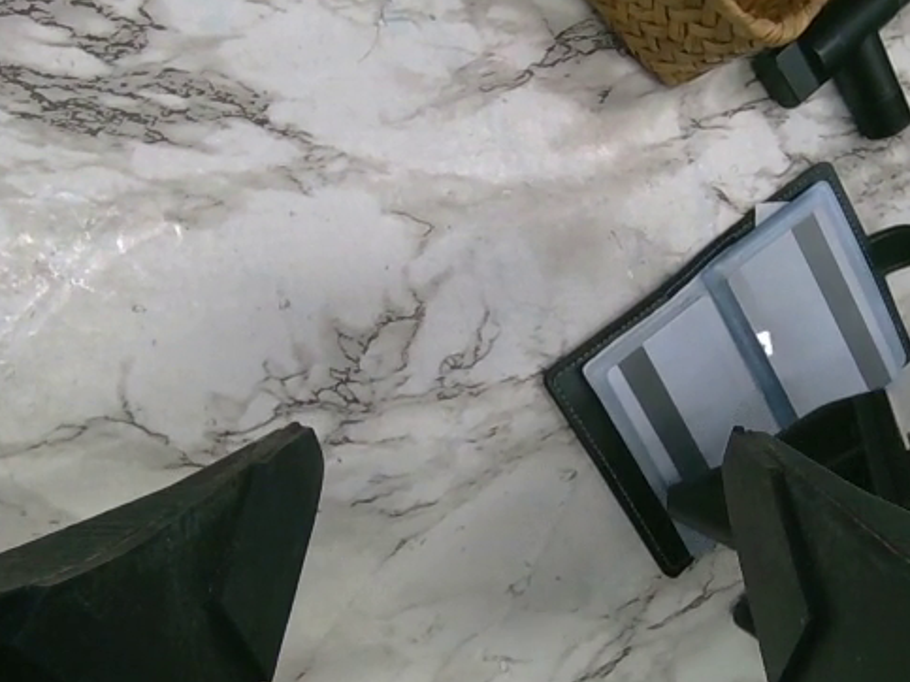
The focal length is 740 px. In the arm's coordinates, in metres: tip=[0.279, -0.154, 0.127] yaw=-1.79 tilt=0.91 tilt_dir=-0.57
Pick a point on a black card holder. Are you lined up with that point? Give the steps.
Black card holder: pixel (901, 245)
Spot straight below the gripper: (400, 398)
Gap right in the picture ≈ 0.218 m
Gap up in the picture ≈ 0.059 m
Picture right, in the arm's axes = (cos(yaw), sin(yaw)) = (cos(-1.79), sin(-1.79)) = (-0.217, -0.976)
Picture up, in the arm's axes = (-sin(yaw), cos(yaw)) = (0.976, -0.217)
Move = gap right × picture right + gap up × picture up = 0.218 × (-0.217, -0.976) + 0.059 × (0.976, -0.217) = (0.010, -0.226) m
New position = tip + move = (0.279, -0.154) + (0.010, -0.226) = (0.289, -0.380) m
Distance to move = √(0.010² + (-0.226)²) = 0.226 m
Lined up (within 0.02 m)? 0.226 ≥ 0.02, so no
